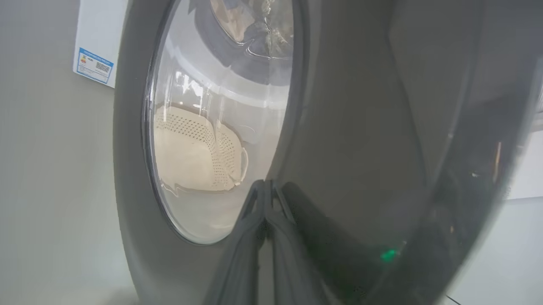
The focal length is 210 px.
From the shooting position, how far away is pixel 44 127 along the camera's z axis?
45.7cm

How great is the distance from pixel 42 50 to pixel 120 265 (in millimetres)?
569

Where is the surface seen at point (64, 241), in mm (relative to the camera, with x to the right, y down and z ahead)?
(-440, 202, 426)

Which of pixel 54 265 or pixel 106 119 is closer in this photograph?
pixel 54 265

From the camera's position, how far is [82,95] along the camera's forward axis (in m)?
0.525

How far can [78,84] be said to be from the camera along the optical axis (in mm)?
524

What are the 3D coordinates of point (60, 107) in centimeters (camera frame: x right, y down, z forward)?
(-51.0, -9.7, 48.6)

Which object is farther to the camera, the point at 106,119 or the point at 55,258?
the point at 106,119

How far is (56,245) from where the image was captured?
415 mm

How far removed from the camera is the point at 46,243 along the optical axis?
407mm

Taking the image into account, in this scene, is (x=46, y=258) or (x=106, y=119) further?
(x=106, y=119)

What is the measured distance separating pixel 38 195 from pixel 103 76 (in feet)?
0.982

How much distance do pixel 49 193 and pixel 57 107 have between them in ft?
0.678

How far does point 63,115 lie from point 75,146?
0.083 meters

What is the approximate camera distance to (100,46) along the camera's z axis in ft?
1.343

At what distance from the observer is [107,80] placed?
20.05 inches

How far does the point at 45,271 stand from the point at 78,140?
0.288 m

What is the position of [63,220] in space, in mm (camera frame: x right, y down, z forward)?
(-450, 161, 436)

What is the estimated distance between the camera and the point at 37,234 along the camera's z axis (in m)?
0.401

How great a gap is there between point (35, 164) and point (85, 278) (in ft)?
0.894

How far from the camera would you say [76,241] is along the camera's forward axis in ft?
1.440
